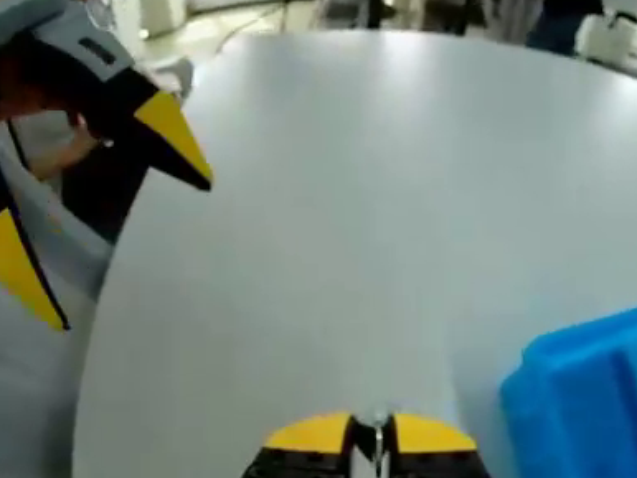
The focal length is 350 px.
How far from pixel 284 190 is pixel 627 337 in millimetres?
283

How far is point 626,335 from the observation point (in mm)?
160

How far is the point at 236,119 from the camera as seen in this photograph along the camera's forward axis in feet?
1.189

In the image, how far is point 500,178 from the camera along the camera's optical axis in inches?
11.35

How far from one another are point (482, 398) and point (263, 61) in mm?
495

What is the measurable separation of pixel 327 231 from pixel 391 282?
62 millimetres

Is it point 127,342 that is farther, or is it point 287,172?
point 287,172

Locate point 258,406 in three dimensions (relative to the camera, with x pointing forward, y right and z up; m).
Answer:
(0.181, -0.036, -0.094)

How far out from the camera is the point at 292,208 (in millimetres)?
273

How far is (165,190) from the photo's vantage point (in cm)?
29.6

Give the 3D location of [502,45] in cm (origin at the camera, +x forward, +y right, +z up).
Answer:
(54.3, 34.6, 38.7)

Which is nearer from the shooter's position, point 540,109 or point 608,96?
point 540,109

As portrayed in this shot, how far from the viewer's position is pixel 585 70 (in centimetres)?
50.7

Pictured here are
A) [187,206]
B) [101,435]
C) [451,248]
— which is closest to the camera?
[101,435]

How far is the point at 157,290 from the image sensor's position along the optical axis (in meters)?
0.231

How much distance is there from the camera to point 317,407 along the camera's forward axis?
0.588ft

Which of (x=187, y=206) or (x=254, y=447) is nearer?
(x=254, y=447)

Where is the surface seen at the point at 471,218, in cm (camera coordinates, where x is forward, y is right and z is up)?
(25.9, 12.0, 1.7)

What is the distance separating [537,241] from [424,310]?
118mm

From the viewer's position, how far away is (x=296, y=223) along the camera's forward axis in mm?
263

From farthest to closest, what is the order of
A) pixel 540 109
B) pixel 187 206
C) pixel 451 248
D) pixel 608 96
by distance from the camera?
pixel 608 96 > pixel 540 109 > pixel 187 206 > pixel 451 248

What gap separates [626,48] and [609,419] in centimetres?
260.3

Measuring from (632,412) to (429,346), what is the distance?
0.514 ft
